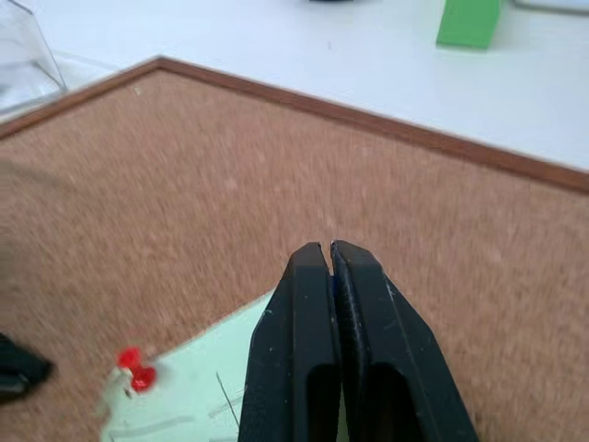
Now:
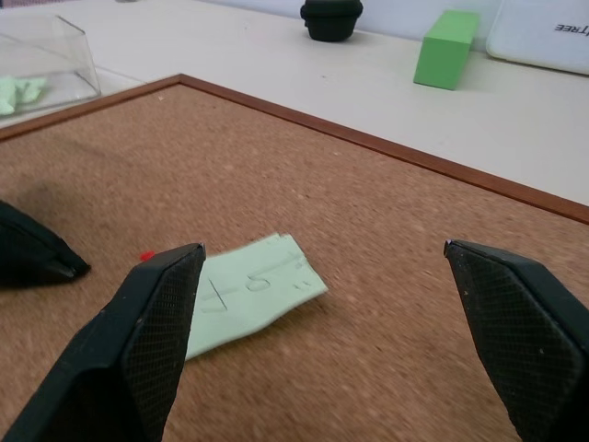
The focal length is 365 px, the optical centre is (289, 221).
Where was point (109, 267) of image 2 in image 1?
[78, 365]
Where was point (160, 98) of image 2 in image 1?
[137, 90]
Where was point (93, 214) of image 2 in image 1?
[55, 273]
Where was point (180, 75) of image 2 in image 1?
[161, 57]
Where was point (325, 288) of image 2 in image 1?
hidden
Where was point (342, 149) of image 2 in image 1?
[372, 145]
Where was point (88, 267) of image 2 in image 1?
[49, 368]
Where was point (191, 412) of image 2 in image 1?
out of view
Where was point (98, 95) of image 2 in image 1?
[63, 91]
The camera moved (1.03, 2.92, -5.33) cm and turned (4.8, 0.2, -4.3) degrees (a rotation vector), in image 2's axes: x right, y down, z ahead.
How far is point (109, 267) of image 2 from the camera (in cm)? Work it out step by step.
Match in image 1: (78, 365)
Lens distortion: small
Corrected for the turn = (78, 365) rotated by (-4.8, -0.2, 4.3) degrees = (57, 385)
Disparity in y = 385 - 267 = 118 px
Pixels from centre = 385 - 221 = 164 px
Depth = (focal length * move down - pixels from centre * move ahead) / disparity = (365 * 2.92 - 164 * (-5.33)) / 118 = (1065.8 - (-874.12)) / 118 = 1939.92 / 118 = 16.4 cm
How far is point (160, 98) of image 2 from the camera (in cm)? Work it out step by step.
Match in image 1: (137, 90)
Lens distortion: small
Corrected for the turn = (137, 90) rotated by (-4.8, -0.2, 4.3) degrees = (149, 113)
Disparity in y = 113 - 98 = 15 px
Pixels from centre = 113 - 221 = -108 px
Depth = (focal length * move down - pixels from centre * move ahead) / disparity = (365 * 2.92 - (-108) * (-5.33)) / 15 = (1065.8 - 575.64) / 15 = 490.16 / 15 = 32.7 cm
